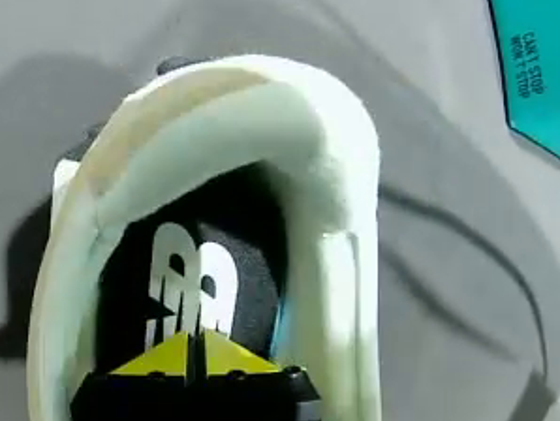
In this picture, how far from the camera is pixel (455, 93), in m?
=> 0.244 meters
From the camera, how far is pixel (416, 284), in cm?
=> 21.9 centimeters
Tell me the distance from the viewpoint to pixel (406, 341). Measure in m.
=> 0.217 meters
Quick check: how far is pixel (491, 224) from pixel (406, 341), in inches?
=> 4.1 inches
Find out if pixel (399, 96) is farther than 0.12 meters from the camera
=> Yes
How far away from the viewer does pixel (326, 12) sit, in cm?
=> 20.1 centimeters
